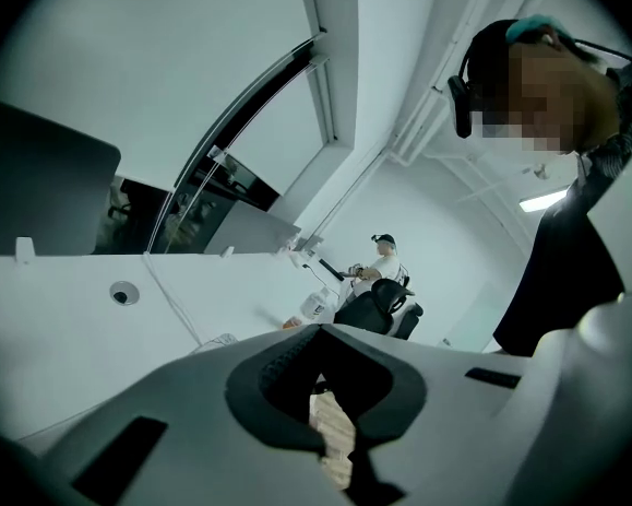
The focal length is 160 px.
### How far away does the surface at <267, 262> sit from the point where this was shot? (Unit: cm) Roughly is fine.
94

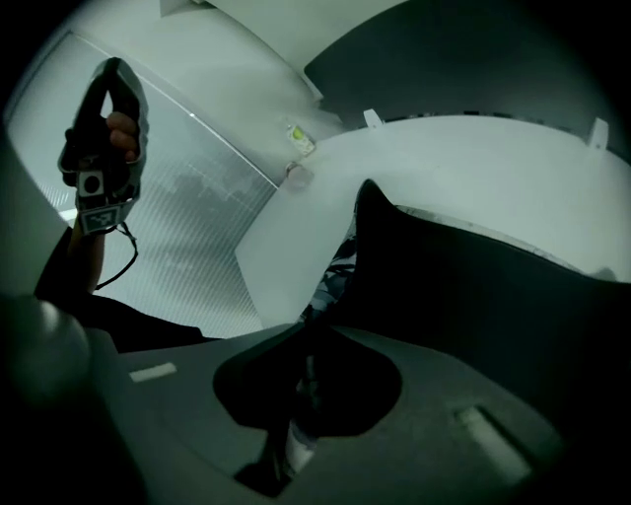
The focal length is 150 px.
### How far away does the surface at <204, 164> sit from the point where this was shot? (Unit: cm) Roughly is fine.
45

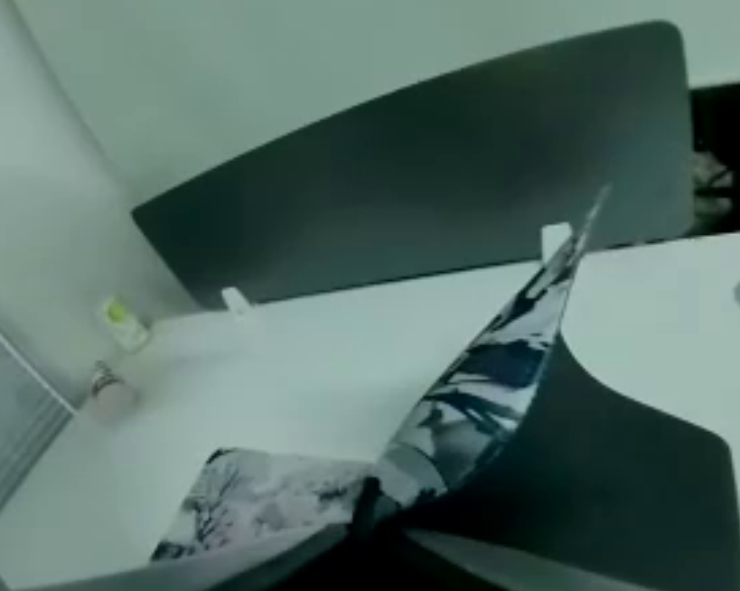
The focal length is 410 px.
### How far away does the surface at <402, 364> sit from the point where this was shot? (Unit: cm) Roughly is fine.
45

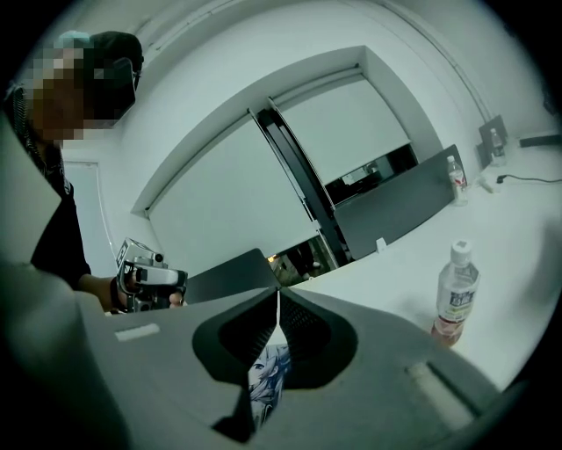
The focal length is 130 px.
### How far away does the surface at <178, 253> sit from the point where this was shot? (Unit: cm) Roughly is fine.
94

